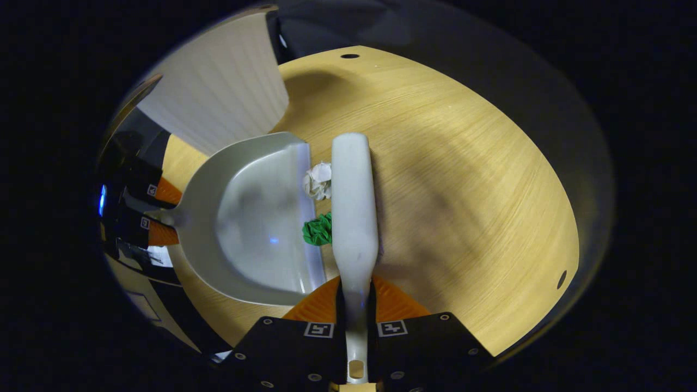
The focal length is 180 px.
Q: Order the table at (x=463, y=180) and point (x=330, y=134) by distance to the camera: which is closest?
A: The table at (x=463, y=180) is closer.
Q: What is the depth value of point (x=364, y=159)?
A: I'd say 12.9 centimeters.
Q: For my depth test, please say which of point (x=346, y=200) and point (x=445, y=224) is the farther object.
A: The farther one is point (x=445, y=224).
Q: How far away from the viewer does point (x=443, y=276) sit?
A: About 14.3 centimeters from the camera.
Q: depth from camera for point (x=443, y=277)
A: The depth is 14.3 centimeters.
